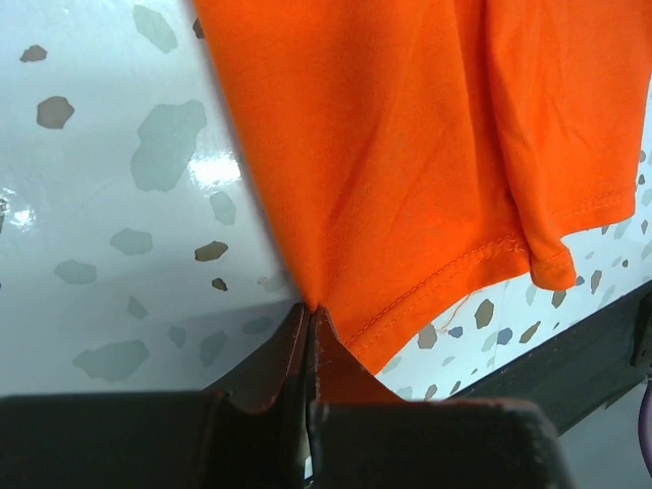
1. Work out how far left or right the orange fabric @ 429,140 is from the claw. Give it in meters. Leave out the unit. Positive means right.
0.045
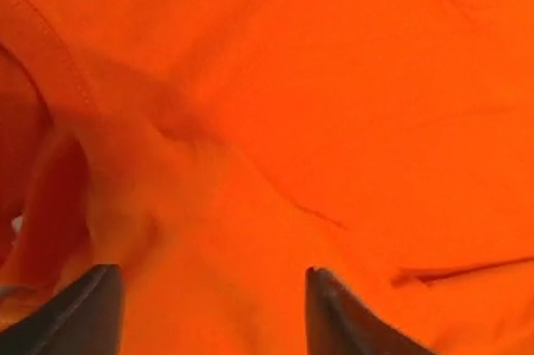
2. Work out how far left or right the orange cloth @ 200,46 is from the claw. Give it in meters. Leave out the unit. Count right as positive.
-0.010
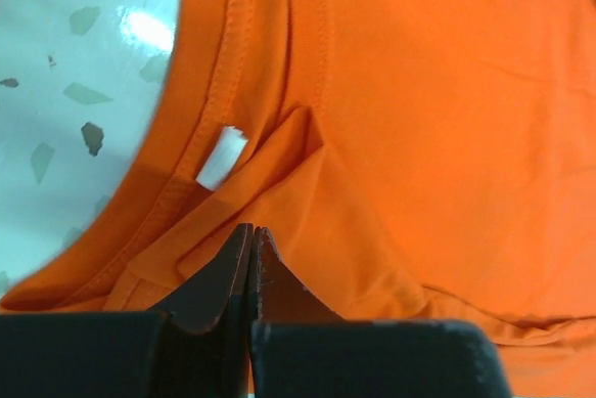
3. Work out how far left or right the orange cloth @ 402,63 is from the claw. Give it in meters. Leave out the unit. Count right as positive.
0.071
